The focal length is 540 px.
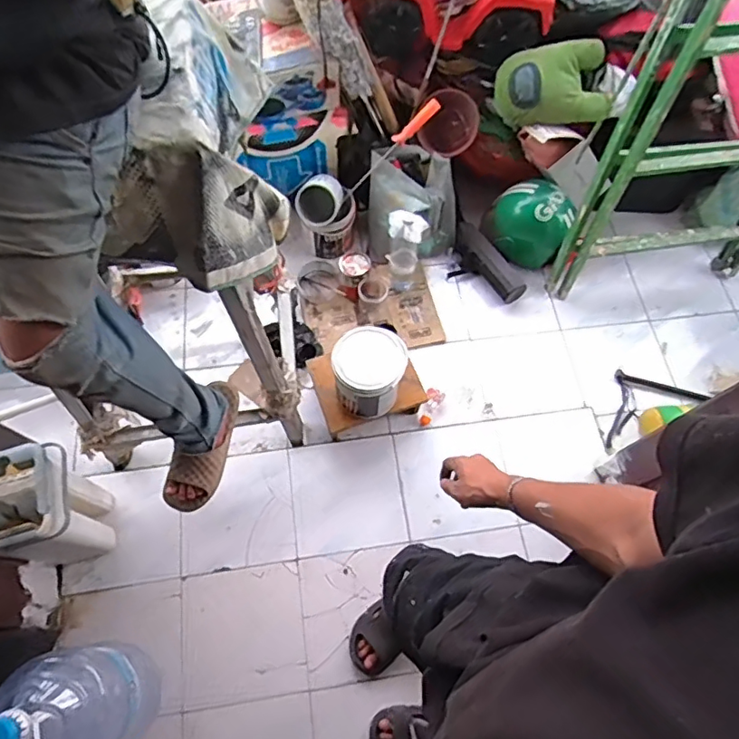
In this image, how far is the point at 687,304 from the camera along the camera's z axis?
1.788 metres

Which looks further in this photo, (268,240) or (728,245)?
(728,245)

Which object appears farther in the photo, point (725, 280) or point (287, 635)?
point (725, 280)

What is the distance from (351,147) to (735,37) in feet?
3.293

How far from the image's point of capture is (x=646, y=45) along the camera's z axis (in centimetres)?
132.2

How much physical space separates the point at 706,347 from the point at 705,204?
52.2 cm

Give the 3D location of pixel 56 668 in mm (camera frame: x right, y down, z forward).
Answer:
(-587, 562, 1014)

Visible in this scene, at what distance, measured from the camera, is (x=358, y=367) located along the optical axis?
133.6 cm

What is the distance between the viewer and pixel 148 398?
2.802 ft

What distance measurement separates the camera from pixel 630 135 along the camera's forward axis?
1373 millimetres

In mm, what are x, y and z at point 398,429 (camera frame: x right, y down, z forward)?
(86, 176, 1583)

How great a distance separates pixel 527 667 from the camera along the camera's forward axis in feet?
1.004

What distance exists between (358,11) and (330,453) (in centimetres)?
123.6

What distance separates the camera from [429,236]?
1.727m

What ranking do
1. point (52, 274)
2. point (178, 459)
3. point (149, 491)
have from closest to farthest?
point (52, 274), point (178, 459), point (149, 491)

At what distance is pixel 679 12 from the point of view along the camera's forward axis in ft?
3.844

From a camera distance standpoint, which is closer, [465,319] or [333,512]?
[333,512]

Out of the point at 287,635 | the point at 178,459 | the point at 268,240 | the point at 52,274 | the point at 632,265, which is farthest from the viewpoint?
the point at 632,265

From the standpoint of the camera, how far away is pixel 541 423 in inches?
61.63

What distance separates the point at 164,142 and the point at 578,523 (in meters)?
0.671

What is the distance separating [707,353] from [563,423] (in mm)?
541

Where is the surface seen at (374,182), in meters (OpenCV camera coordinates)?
(0.016, -0.596, 1.723)

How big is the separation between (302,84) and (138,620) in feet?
4.955
